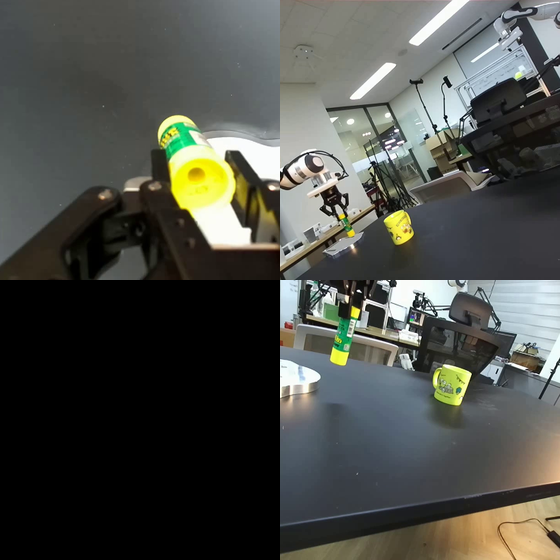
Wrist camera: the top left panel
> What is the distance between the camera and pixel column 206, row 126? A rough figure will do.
About 32 centimeters
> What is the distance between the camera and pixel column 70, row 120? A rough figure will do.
About 32 centimeters
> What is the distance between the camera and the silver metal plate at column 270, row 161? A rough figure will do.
About 31 centimeters
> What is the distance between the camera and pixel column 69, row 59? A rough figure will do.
About 30 centimeters
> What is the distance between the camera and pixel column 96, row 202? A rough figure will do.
About 12 centimeters
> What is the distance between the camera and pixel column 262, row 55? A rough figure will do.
About 30 centimeters
